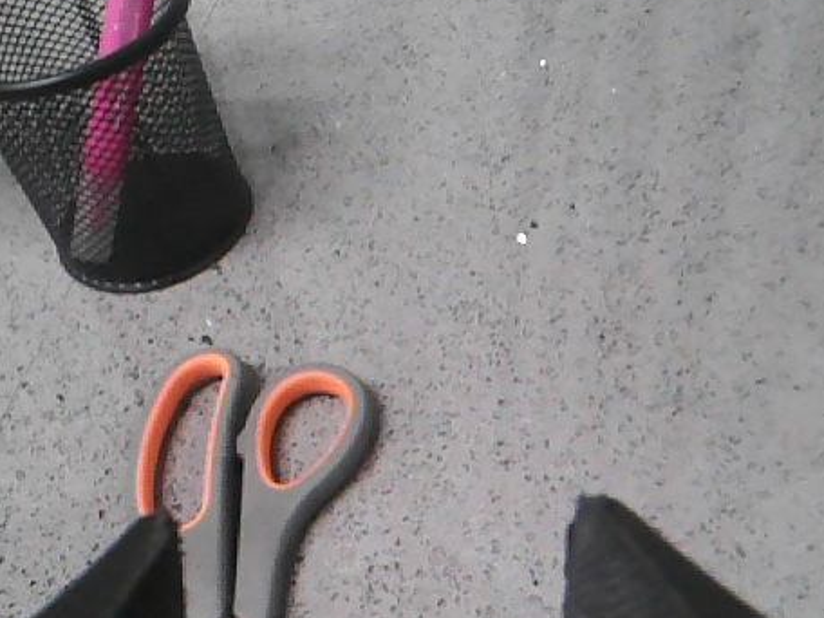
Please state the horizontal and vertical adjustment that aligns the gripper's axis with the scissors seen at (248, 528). 3.8 cm left / 7.4 cm down.
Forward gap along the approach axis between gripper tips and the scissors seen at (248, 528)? Approximately 12.4 cm.
